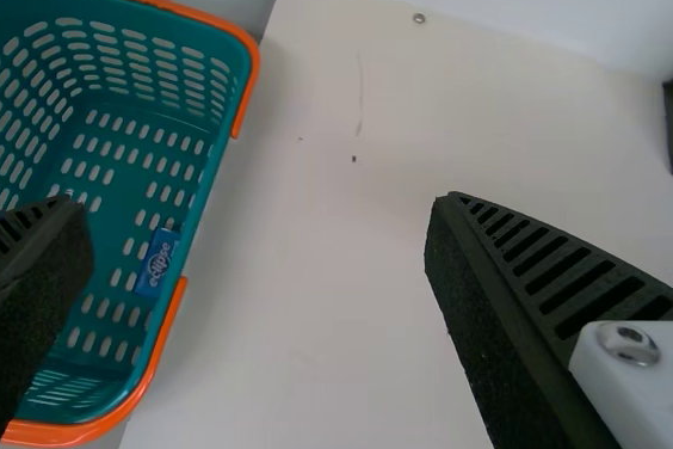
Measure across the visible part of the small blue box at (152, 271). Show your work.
Physical size ~ 7.4 cm
Edge pixels: (144, 295), (168, 231)
Size in the image = sqrt((168 - 144)**2 + (295 - 231)**2) = 68 px
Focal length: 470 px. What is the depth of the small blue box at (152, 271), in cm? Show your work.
Depth = focal length * physical size / size in the image = 470 * 7.4 / 68 = 51.1 cm
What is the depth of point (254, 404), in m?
0.379
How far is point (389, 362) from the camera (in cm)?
40.5
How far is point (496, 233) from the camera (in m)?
0.097
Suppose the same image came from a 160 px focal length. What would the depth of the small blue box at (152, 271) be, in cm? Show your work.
Depth = focal length * physical size / size in the image = 160 * 7.4 / 68 = 17.4 cm
